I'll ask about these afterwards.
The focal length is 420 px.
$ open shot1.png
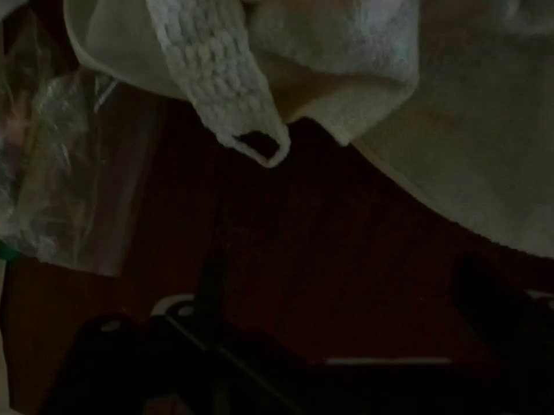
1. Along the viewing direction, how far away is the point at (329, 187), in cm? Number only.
25.6
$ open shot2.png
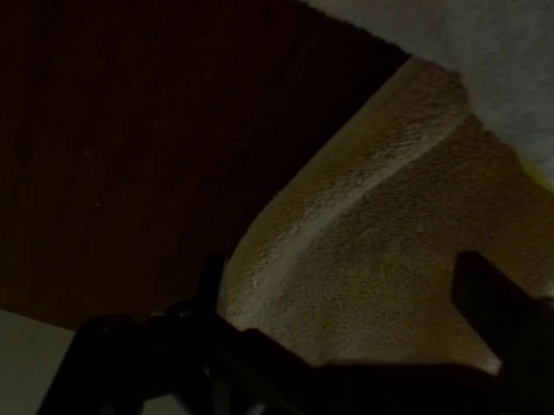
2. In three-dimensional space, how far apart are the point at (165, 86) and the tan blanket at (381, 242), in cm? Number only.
17.3
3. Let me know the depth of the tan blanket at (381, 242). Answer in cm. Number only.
29.3
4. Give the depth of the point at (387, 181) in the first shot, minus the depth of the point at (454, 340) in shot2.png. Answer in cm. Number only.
-12.2
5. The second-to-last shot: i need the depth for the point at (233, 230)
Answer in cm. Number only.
29.3
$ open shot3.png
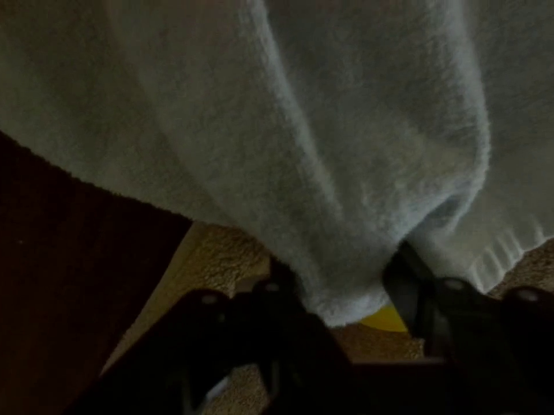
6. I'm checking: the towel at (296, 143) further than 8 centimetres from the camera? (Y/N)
Y.
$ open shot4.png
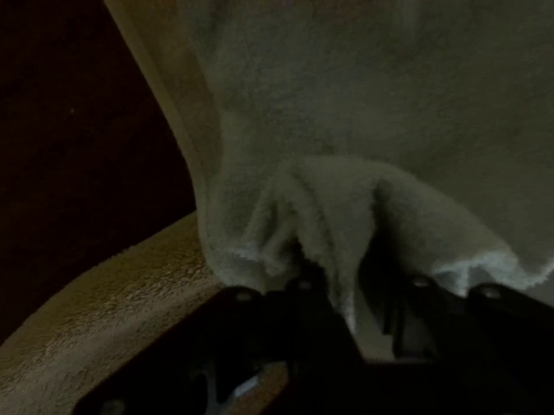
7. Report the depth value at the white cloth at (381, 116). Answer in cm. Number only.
16.1
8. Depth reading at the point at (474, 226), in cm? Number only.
14.3
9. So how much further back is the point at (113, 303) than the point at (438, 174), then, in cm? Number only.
4.7
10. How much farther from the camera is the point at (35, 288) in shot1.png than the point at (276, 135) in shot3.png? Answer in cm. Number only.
24.4
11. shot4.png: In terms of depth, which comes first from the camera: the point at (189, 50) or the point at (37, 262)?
point at (189, 50)
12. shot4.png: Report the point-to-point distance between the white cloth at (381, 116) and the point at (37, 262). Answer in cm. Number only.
20.9
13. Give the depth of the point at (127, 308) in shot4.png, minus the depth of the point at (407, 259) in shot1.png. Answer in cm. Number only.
-4.3
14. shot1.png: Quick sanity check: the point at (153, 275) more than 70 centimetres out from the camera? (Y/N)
N.
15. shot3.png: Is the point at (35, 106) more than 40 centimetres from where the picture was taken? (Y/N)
N.
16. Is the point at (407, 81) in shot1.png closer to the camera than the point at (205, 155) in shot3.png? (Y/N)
N.
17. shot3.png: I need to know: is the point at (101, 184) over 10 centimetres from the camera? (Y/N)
Y.
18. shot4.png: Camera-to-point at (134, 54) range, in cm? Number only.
16.8
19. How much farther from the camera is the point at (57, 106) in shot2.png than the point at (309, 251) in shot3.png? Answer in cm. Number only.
8.6
